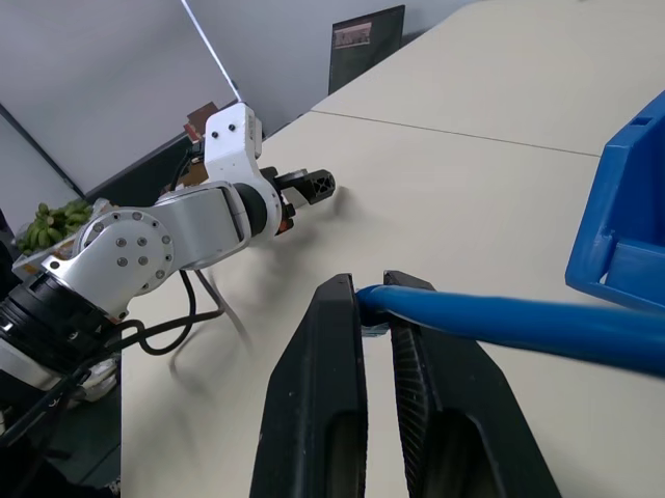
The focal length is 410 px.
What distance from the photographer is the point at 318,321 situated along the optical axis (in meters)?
0.07

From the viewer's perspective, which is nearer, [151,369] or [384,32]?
[151,369]

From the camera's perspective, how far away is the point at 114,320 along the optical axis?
26.0 cm

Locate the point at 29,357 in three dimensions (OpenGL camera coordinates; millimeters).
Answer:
(-168, -61, -230)

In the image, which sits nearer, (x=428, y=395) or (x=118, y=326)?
(x=428, y=395)

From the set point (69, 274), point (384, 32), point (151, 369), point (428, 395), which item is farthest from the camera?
point (384, 32)

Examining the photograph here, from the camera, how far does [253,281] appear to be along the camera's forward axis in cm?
37.4

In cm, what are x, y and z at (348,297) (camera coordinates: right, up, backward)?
(0.4, -0.9, -8.2)

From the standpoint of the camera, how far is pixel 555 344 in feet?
0.17

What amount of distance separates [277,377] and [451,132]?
16.25 inches

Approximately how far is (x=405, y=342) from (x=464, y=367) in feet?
0.04

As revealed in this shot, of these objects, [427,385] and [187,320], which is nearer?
[427,385]

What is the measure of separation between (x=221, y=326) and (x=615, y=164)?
293 mm

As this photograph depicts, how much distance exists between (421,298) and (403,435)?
25 millimetres

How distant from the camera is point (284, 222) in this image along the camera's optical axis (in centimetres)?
37.7

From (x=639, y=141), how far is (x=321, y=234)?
263 millimetres

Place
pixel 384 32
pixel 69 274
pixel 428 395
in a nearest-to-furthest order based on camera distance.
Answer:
pixel 428 395
pixel 69 274
pixel 384 32

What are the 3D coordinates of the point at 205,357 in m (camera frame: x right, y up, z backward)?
(-0.096, -0.086, -0.326)

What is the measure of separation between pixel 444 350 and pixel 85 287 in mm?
239

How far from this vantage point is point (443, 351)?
66mm

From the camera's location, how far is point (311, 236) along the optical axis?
39.0 centimetres

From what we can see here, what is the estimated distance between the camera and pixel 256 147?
0.37 metres

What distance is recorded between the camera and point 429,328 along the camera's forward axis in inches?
2.76
